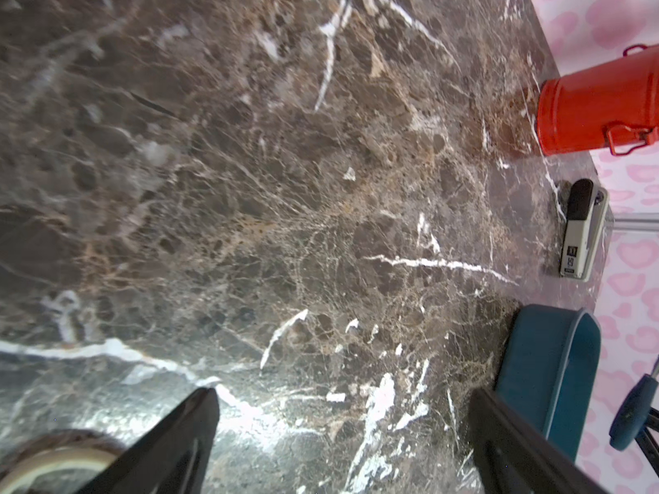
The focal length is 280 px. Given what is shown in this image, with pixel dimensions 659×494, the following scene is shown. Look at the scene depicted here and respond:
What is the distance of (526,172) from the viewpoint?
33.6cm

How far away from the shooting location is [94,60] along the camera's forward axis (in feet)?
0.379

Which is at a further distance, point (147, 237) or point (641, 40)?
point (641, 40)

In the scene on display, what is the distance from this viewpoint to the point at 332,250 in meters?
0.187

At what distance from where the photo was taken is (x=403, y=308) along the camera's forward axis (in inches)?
9.20

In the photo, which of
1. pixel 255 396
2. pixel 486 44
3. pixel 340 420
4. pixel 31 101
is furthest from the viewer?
pixel 486 44

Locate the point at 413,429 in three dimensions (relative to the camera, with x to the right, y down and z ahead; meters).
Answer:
(0.081, 0.163, 0.260)

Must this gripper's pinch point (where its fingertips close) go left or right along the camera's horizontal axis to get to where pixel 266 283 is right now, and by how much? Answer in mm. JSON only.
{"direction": "left", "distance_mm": 41}

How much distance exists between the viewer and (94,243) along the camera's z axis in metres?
0.121

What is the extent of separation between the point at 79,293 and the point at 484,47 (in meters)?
0.352

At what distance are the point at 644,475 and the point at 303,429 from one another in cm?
80.3

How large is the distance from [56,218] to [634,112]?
0.460m

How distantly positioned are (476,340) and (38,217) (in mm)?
360

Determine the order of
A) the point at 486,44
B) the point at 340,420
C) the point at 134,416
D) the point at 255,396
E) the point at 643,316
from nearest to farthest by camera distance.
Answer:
the point at 134,416, the point at 255,396, the point at 340,420, the point at 486,44, the point at 643,316

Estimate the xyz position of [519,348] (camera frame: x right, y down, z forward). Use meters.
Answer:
(0.234, 0.118, 0.330)

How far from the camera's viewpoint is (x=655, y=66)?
251mm

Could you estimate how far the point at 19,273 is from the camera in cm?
11.1

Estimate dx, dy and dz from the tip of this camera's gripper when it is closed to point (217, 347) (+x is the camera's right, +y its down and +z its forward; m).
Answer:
(-0.065, 0.000, 0.058)

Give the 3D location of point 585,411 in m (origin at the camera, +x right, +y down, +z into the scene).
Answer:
(0.356, 0.214, 0.366)

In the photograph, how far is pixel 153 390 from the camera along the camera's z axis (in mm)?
139

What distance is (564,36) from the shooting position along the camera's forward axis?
350 mm

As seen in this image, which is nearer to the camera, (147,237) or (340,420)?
(147,237)

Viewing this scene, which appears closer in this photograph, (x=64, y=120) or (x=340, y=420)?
(x=64, y=120)

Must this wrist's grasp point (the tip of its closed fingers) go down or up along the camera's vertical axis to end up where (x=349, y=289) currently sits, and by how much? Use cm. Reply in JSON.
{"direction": "up", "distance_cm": 2.2}

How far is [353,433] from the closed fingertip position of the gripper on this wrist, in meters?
0.148

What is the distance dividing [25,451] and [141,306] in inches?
2.52

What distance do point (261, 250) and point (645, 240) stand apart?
925 mm
